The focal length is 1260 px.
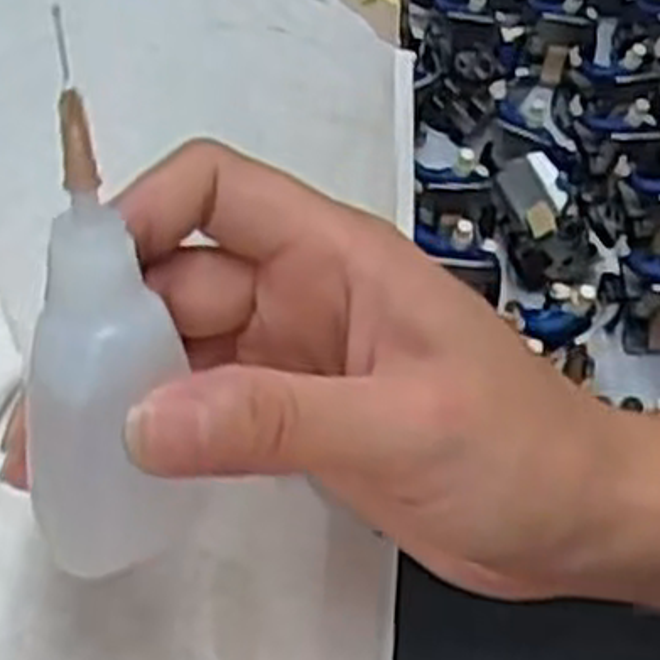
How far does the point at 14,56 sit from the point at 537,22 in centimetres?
42.5

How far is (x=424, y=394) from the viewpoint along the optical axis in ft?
0.76

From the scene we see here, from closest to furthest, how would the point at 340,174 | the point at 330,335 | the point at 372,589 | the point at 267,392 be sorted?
the point at 267,392, the point at 330,335, the point at 372,589, the point at 340,174

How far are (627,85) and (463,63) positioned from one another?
0.09 m

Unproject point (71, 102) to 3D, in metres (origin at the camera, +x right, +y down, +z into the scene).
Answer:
(-0.042, -0.037, 0.201)

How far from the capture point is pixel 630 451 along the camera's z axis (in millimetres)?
260

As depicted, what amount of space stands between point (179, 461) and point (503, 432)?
0.196ft

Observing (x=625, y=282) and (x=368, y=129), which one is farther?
(x=625, y=282)

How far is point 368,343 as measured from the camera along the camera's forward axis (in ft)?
0.80

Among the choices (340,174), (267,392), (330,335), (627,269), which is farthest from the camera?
(627,269)

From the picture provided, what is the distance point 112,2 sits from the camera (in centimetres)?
39.0

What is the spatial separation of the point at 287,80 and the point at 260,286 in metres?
0.14

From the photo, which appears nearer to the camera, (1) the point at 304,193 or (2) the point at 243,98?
(1) the point at 304,193

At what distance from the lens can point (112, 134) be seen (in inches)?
14.27

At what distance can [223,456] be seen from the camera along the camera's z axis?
0.22m

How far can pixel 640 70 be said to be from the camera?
0.70m

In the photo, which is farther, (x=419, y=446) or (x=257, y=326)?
(x=257, y=326)

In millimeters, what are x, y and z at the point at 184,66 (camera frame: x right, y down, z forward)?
(-44, -80, 377)

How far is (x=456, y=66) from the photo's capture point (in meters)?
0.70

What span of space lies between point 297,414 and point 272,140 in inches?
6.29

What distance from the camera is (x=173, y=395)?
0.22m

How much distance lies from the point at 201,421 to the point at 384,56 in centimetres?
19.4

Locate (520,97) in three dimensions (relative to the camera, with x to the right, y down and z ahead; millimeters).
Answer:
(109, -134, 725)
